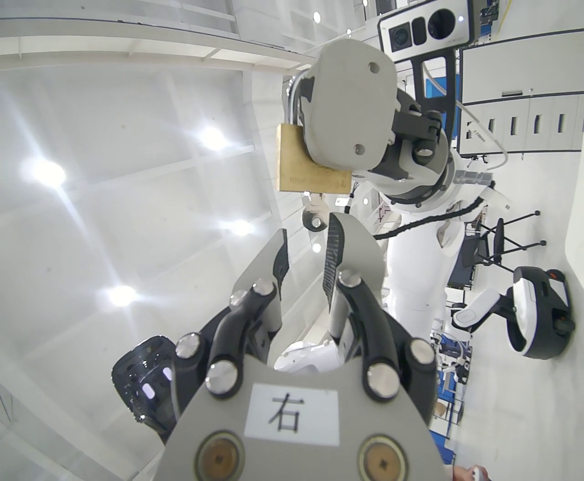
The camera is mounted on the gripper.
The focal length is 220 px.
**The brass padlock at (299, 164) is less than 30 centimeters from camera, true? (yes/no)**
yes

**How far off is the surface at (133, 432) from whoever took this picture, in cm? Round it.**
Approximately 316 centimeters.

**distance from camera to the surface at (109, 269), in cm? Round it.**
Its depth is about 296 centimeters.

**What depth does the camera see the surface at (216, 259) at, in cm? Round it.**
Around 389 centimeters.

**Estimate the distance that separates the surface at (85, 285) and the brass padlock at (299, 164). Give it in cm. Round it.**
About 403 centimeters, straight-line.

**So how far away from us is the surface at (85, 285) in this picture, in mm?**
Around 2781 millimeters.

